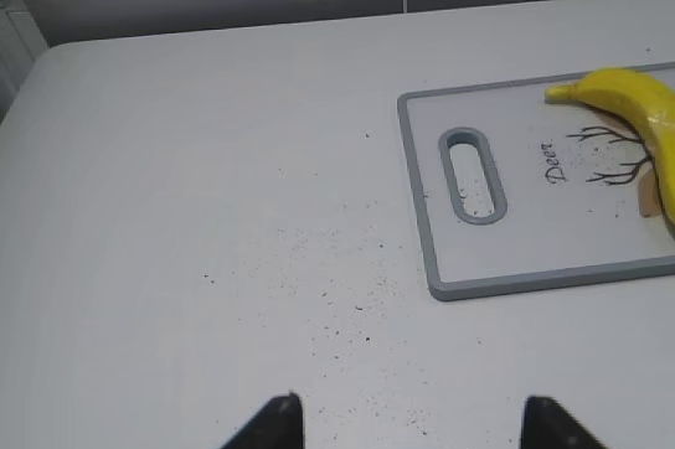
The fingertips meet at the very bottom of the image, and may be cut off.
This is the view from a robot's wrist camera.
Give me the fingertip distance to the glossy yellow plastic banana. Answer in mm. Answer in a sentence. The gap between the jaw tips and the glossy yellow plastic banana is about 408 mm.
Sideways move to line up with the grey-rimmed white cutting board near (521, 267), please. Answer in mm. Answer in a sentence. Relative to the jaws, the side-to-side position of the grey-rimmed white cutting board is 78 mm to the right.
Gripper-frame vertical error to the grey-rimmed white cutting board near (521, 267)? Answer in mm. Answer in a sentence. The up/down move of the end effector in its own frame that lines it up with the grey-rimmed white cutting board near (521, 267) is 65 mm down.
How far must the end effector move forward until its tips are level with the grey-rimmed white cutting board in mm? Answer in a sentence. The remaining forward travel before the fingers are even with the grey-rimmed white cutting board is 290 mm.
